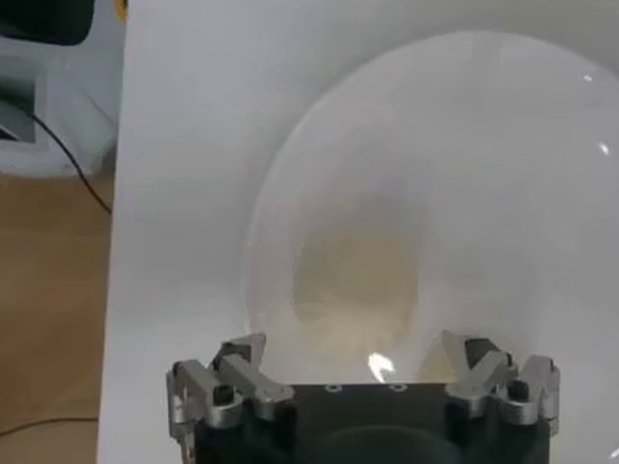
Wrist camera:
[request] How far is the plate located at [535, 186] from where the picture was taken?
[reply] approximately 30.2 cm
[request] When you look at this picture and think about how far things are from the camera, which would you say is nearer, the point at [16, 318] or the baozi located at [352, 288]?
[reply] the baozi located at [352, 288]
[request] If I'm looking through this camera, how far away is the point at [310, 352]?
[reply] approximately 29.7 cm
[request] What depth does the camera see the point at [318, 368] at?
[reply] approximately 29.7 cm
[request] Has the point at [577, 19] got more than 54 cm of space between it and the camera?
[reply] no
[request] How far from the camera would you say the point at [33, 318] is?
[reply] approximately 108.2 cm
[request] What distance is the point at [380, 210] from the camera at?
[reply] approximately 29.8 cm
